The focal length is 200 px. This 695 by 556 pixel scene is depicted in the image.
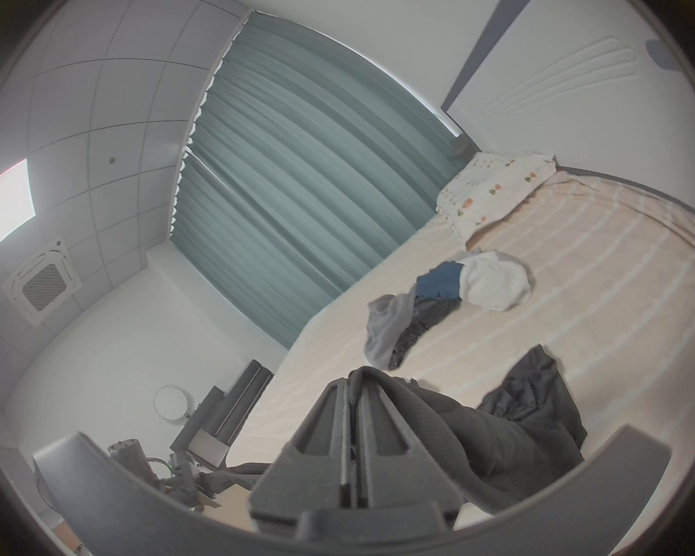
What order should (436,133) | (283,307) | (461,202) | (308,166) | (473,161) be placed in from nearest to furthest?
(461,202) → (473,161) → (436,133) → (308,166) → (283,307)

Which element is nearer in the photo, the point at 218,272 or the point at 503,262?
the point at 503,262

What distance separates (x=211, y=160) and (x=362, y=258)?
6.417 feet

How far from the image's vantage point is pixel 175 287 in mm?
2355

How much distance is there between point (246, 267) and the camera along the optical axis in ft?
7.636

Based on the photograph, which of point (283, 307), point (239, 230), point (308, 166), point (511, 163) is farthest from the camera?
point (283, 307)

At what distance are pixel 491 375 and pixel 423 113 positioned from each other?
5.283 feet

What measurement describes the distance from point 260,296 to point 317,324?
4.314ft

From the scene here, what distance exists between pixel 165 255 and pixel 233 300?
4.503 ft

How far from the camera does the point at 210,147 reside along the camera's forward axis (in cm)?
160.2

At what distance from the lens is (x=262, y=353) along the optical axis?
2730 mm

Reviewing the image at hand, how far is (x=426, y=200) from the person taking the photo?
4.639 feet

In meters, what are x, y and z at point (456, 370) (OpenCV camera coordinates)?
(0.222, 0.188, 0.348)

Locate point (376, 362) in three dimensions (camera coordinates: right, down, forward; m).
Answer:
(0.078, 0.229, 0.507)

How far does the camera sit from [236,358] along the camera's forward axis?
8.679 ft

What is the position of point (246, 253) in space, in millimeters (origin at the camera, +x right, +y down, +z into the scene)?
(-1215, -297, 2205)

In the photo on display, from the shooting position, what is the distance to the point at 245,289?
2.538 meters

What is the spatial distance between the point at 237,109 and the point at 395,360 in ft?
7.541

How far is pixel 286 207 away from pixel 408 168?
112.8cm

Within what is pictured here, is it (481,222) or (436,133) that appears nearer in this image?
(481,222)

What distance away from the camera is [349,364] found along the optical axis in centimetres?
71.6

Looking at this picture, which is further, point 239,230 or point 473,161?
point 239,230

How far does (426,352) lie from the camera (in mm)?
458
